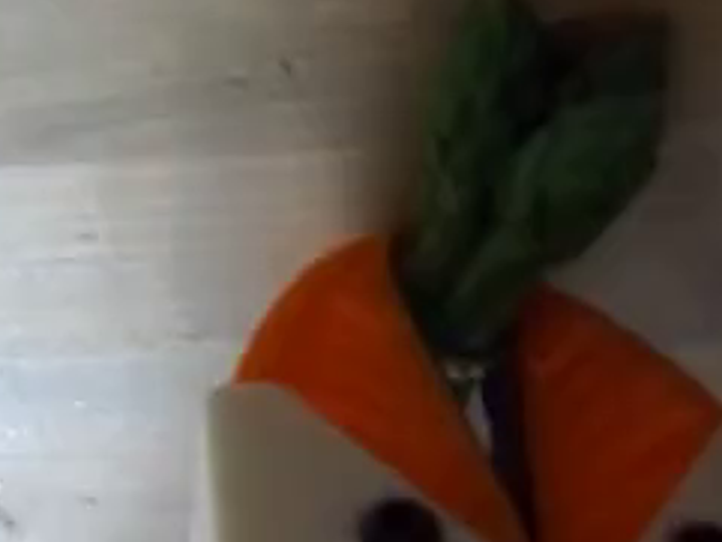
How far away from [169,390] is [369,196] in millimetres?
59

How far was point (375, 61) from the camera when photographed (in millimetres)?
160

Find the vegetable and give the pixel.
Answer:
[528,145]

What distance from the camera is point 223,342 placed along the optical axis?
19.7 centimetres

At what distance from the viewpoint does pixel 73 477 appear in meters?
0.226

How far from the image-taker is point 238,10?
6.14 inches

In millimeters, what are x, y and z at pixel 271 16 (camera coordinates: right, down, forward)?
(-13, -36, 157)

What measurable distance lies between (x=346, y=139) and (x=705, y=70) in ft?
0.165

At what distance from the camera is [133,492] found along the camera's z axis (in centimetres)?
23.0

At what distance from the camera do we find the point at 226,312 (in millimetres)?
192

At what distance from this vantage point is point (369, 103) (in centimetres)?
16.5

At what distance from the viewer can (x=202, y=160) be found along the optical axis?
0.170m

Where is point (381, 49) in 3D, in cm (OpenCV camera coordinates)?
(0.3, -3.1, 15.9)
